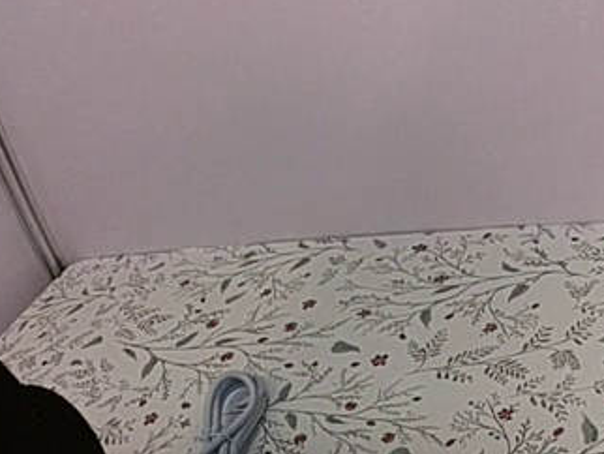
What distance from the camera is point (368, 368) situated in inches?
22.64

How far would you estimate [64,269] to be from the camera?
105.0 centimetres

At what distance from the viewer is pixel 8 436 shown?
156 mm

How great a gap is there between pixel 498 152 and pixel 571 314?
0.21 metres

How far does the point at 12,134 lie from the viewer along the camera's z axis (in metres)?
0.95

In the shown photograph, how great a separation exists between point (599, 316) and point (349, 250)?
32.9 cm

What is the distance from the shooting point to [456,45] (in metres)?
0.63

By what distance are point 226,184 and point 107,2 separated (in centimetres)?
28.6

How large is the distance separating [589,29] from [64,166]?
748mm

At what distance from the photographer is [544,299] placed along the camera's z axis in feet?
1.91

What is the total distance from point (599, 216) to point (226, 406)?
0.45 meters

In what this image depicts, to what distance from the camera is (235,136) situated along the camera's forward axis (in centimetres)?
79.7

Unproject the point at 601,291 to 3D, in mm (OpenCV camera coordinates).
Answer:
(286, 60, 564)

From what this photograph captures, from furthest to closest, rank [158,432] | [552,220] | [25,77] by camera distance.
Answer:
[25,77] → [552,220] → [158,432]

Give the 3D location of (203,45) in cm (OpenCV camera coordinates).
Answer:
(-12.1, -21.6, 74.5)

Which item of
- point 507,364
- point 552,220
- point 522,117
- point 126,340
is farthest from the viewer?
point 126,340

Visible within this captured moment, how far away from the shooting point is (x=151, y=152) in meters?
0.86

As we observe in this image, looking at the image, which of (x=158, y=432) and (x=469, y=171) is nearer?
(x=158, y=432)

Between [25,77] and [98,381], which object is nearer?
[98,381]

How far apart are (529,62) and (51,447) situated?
1.919ft

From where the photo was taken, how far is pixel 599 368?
477 millimetres

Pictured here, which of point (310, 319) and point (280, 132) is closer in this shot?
point (310, 319)

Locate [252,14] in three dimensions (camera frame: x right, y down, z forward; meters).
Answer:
(-0.061, -0.241, 0.702)
